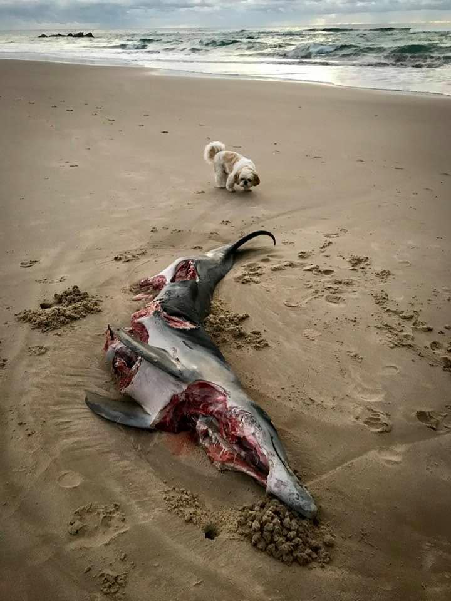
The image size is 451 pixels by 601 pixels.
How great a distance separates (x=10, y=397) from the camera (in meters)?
2.77

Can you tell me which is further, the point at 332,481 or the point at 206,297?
the point at 206,297

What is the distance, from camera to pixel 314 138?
8297 millimetres

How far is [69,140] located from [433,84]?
11039mm

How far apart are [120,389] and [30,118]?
7797mm

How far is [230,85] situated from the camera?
1320 centimetres

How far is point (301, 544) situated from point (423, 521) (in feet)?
2.10

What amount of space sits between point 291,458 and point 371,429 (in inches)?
21.3

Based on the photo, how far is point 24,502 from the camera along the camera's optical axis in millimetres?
2193

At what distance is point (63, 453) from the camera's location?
2439 mm

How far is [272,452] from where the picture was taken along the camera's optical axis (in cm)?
225

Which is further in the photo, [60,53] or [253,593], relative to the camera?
[60,53]

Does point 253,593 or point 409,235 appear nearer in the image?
point 253,593

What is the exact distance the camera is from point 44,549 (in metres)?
2.00

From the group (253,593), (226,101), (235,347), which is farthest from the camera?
(226,101)

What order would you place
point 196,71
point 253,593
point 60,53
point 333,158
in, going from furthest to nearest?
point 60,53
point 196,71
point 333,158
point 253,593

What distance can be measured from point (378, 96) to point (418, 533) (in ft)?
38.0

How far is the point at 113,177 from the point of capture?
6.30 meters

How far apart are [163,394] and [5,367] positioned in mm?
1146

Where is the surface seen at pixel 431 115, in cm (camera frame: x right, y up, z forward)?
(419, 377, 937)

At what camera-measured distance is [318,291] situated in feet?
13.0

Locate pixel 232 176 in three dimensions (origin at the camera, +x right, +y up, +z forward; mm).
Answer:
(94, 1620, 6023)

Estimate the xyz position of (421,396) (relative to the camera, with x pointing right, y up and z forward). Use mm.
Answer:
(1242, -608, 2908)
